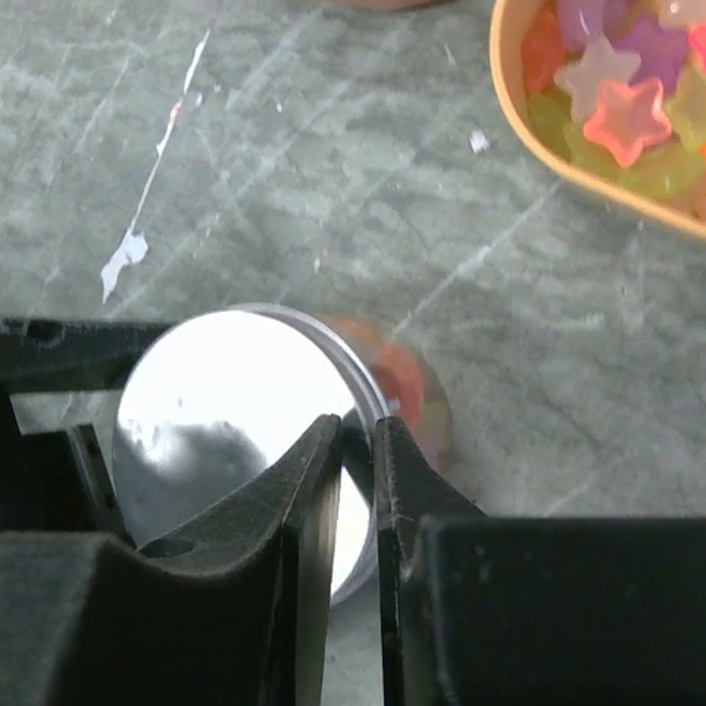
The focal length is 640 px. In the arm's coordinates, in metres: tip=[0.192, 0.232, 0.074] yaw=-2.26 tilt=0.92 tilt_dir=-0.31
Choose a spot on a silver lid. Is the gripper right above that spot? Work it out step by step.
Silver lid: pixel (236, 383)
Going straight down, the gripper lands at: (453, 400)
Offset right in the picture: about -0.035 m
Offset up in the picture: about 0.010 m
Picture right, in the arm's axes = (cos(yaw), sin(yaw)) = (cos(-2.26), sin(-2.26)) = (-0.636, -0.772)
Picture up, in the arm's axes = (-sin(yaw), cos(yaw)) = (0.772, -0.636)
Move = offset right * picture right + offset up * picture up = -0.035 * (-0.636, -0.772) + 0.010 * (0.772, -0.636) = (0.030, 0.021) m
New position = tip + move = (0.192, 0.232) + (0.030, 0.021) = (0.222, 0.253) m
Distance to move = sqrt(0.030^2 + 0.021^2) = 0.037 m
Lined up (within 0.02 m)? 0.037 >= 0.02, so no
